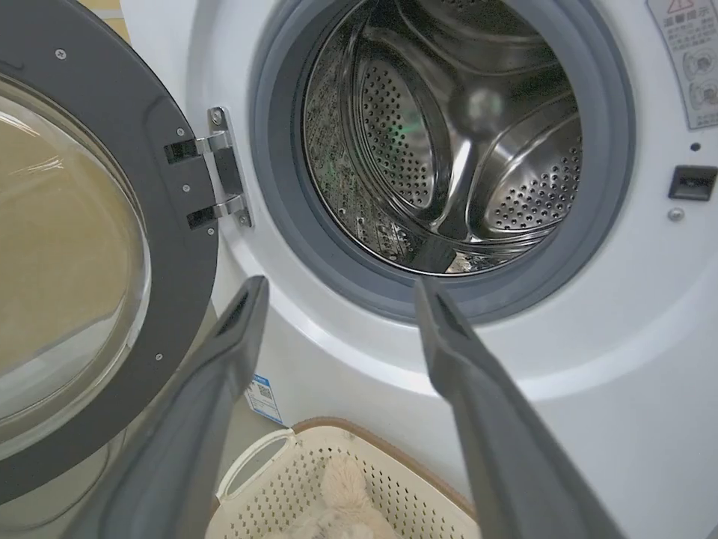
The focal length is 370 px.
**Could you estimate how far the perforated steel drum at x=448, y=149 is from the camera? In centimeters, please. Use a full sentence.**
The z-distance from the camera to the perforated steel drum at x=448, y=149 is 67 cm.

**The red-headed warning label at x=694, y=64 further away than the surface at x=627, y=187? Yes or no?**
no

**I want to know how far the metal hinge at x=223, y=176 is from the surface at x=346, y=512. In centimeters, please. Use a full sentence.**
Going straight from the metal hinge at x=223, y=176 to the surface at x=346, y=512 covers 42 cm.

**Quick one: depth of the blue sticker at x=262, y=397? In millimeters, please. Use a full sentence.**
The blue sticker at x=262, y=397 has a depth from the camera of 622 mm.

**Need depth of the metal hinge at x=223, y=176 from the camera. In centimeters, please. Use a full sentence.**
From the lens, the metal hinge at x=223, y=176 is about 41 cm away.

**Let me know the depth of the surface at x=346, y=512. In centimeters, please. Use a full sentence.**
Measured from the camera, the surface at x=346, y=512 is 43 cm away.

